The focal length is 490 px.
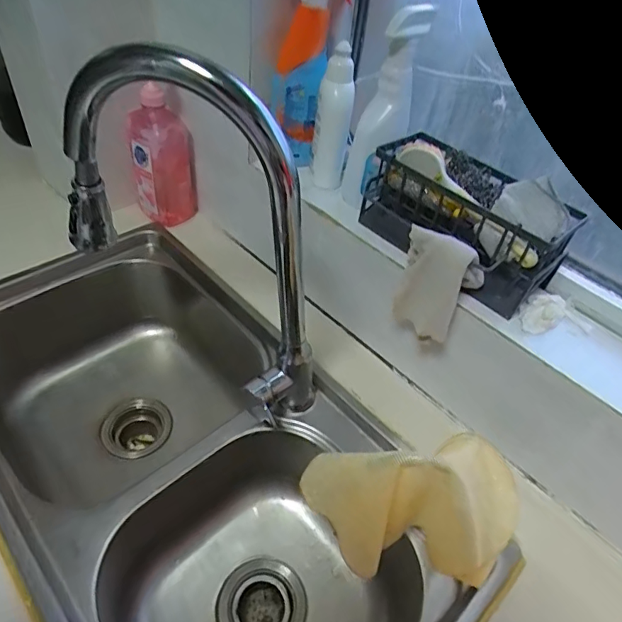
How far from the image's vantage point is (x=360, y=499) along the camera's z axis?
1.444ft

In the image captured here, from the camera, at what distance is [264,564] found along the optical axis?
653mm

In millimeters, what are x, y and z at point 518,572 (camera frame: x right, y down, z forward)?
(219, 275, 512)

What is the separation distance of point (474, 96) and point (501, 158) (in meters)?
0.081

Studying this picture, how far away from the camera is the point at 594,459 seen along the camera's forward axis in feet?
1.844

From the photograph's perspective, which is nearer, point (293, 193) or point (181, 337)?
point (293, 193)

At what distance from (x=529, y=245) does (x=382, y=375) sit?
346 millimetres

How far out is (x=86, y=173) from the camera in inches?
19.38

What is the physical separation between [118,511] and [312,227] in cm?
41.7

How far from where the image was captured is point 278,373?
0.600m

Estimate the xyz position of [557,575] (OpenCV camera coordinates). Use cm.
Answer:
(26.8, 28.8, 53.1)

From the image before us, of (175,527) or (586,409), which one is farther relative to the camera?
(175,527)

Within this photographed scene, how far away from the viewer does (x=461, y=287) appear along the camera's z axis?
0.536 meters

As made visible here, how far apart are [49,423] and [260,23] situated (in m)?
0.680

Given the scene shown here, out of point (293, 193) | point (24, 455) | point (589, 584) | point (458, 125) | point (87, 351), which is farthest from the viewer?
point (87, 351)

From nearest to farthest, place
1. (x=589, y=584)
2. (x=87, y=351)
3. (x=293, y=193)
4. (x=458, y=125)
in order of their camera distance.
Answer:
(x=293, y=193), (x=589, y=584), (x=458, y=125), (x=87, y=351)

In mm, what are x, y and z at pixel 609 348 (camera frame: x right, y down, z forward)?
(327, 41, 534)

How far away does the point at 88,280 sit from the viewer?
791mm

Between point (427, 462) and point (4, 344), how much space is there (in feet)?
2.277

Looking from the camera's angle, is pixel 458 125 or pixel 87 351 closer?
pixel 458 125

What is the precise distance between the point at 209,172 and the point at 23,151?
571mm

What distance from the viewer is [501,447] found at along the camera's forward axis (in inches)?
23.68

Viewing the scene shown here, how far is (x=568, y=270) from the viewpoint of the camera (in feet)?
1.902
